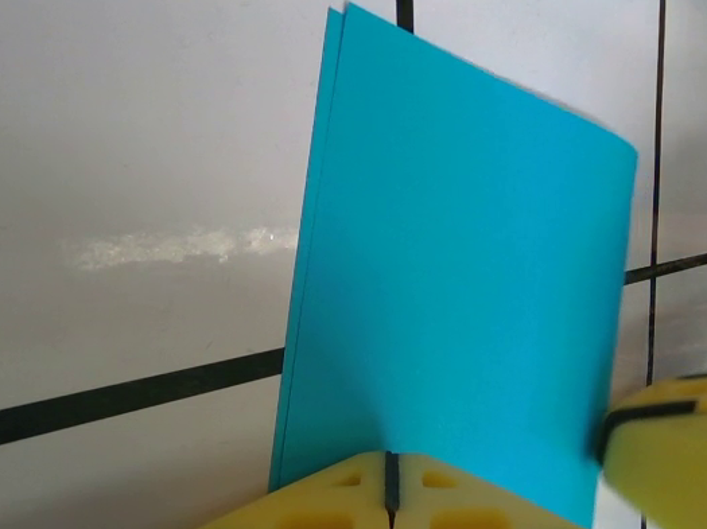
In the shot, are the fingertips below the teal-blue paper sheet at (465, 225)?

yes

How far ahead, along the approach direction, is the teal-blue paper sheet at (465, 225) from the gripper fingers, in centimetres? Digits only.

3.0

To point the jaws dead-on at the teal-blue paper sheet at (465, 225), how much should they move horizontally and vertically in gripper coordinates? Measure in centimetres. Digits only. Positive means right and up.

(+1.4, +3.6)

